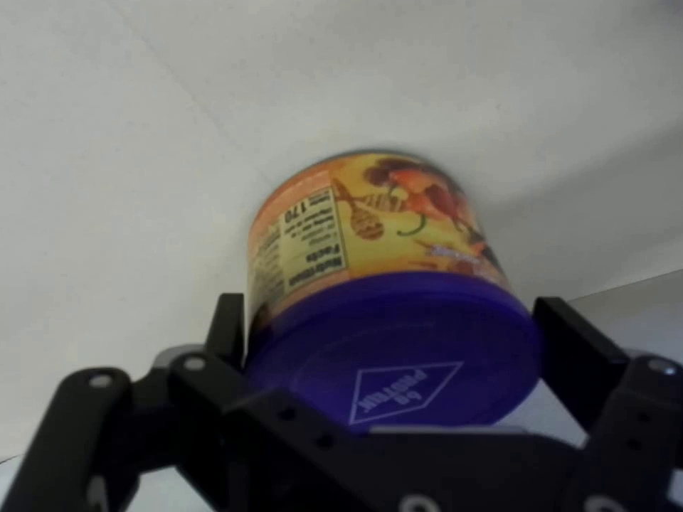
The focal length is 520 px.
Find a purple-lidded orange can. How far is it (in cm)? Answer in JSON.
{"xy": [390, 292], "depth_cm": 12.9}
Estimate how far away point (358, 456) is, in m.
0.079
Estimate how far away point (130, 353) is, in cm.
24.8
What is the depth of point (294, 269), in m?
0.147
